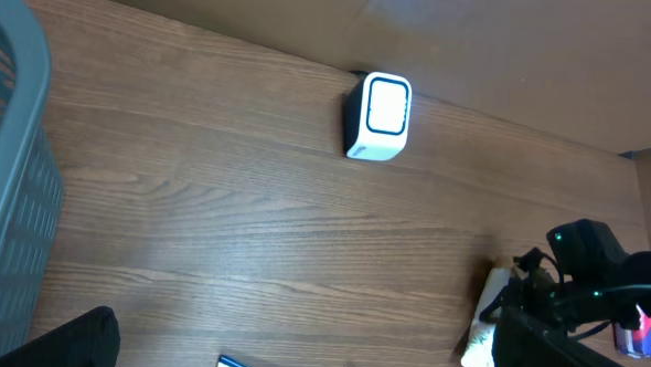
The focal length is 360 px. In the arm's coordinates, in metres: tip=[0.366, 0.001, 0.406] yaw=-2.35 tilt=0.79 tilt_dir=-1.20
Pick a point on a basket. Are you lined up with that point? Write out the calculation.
Basket: pixel (2, 172)
Going straight down, the gripper lands at: (180, 297)
Offset right in the image ≈ -0.121 m
Offset up in the image ≈ 0.073 m
Image right, in the arm's axes = (cos(yaw), sin(yaw)) = (cos(-2.35), sin(-2.35)) = (-0.703, -0.711)
Image up, in the arm's axes = (-sin(yaw), cos(yaw)) = (0.711, -0.703)
Move = offset right × image right + offset up × image up = -0.121 × (-0.703, -0.711) + 0.073 × (0.711, -0.703) = (0.137, 0.035) m
New position = tip + move = (0.366, 0.001) + (0.137, 0.035) = (0.503, 0.036) m
Length of the move = √(0.137² + 0.035²) = 0.141 m
Lined up (within 0.02 m)? 0.141 ≥ 0.02, so no
